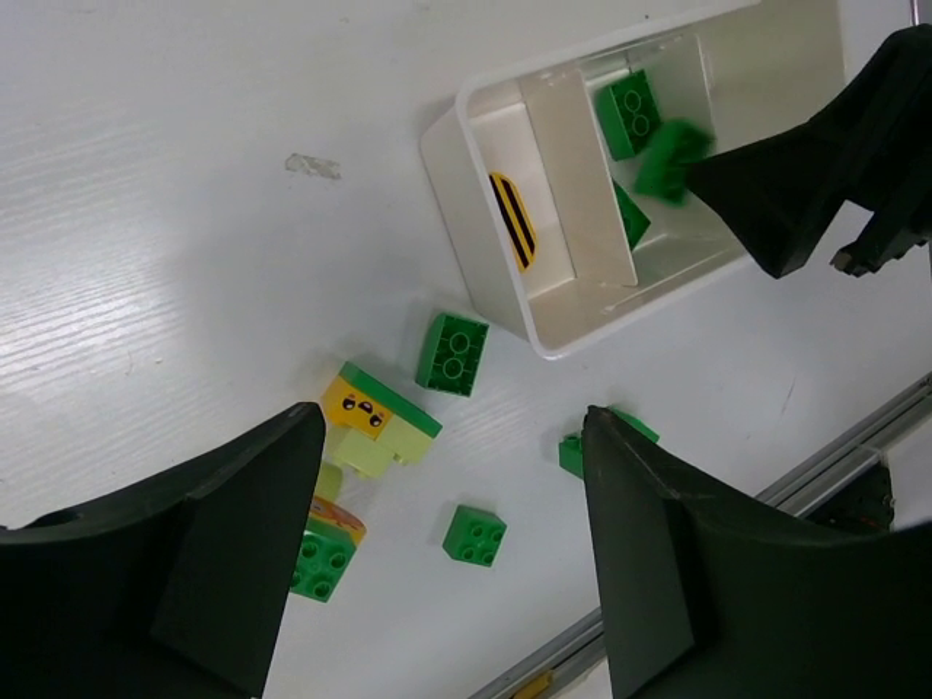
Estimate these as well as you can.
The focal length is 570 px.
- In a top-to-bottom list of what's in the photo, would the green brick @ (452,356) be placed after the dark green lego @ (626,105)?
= yes
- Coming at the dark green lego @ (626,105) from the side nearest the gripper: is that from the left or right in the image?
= left
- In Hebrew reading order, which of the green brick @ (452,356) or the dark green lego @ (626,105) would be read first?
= the dark green lego
